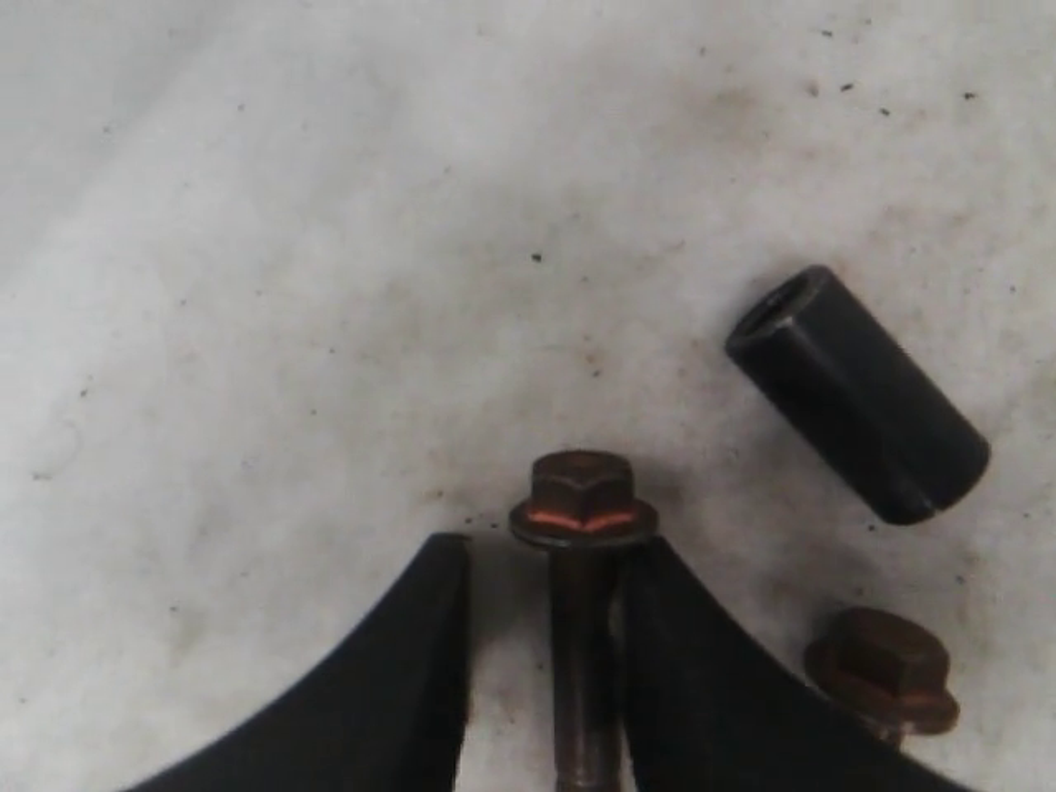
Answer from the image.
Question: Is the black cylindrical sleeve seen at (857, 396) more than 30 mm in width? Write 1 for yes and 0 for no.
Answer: 0

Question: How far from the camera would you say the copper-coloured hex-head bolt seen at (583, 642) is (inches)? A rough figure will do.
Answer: About 4 in

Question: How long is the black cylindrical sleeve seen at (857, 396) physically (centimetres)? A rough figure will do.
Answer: About 4 cm

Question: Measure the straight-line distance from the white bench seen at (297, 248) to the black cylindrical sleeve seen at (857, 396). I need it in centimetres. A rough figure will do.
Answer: About 8 cm

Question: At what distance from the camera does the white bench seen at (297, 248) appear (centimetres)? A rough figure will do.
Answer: About 12 cm

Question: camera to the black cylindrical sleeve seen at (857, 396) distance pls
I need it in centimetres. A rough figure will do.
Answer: About 11 cm

